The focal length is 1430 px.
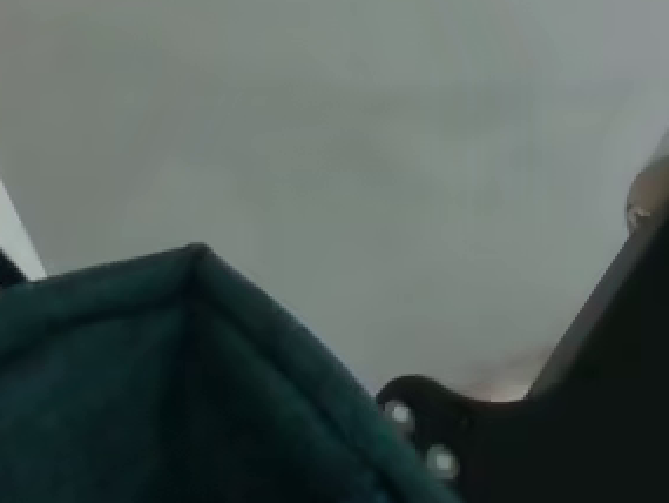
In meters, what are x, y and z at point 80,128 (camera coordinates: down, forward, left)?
(-0.139, 1.591, 0.285)

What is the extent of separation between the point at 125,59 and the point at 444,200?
1.283 feet

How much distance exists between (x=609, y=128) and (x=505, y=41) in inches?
5.91

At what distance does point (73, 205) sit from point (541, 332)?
55.2 centimetres

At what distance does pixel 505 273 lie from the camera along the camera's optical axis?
5.373 feet

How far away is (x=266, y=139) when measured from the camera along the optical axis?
159.6 centimetres

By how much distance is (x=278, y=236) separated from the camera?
5.324 feet

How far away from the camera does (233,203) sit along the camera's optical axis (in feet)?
5.293

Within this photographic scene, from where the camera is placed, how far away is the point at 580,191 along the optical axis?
1613mm

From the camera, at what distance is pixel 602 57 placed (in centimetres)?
157.5

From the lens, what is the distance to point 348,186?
5.282 feet

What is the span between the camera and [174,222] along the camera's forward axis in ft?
5.311

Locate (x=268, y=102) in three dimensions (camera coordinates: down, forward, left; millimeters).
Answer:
(-167, 1586, 73)

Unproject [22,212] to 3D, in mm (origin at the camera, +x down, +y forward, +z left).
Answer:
(-44, 1615, 356)

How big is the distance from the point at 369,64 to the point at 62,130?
0.353m

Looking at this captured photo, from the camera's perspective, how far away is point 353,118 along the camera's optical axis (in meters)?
1.591
